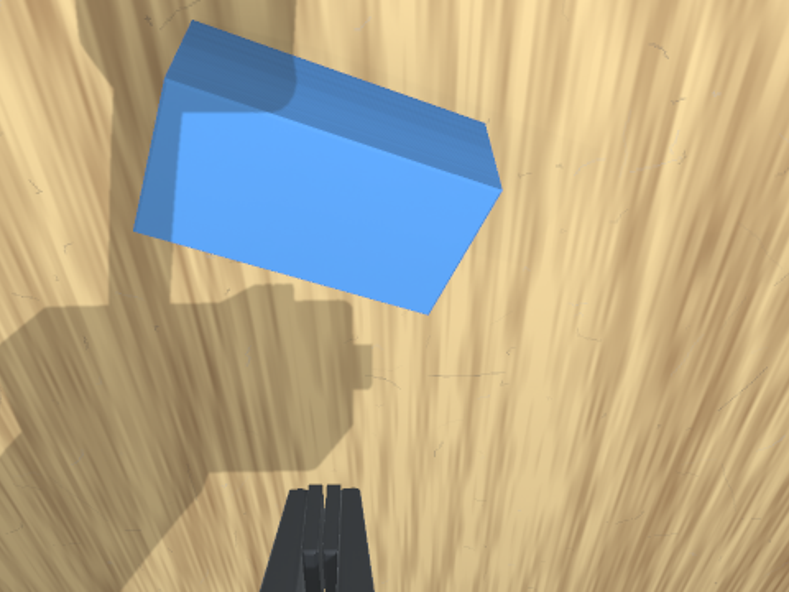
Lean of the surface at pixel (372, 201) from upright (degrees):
90°
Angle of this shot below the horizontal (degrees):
49°
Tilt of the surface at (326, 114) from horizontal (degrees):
90°
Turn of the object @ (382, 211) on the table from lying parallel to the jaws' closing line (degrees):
23°
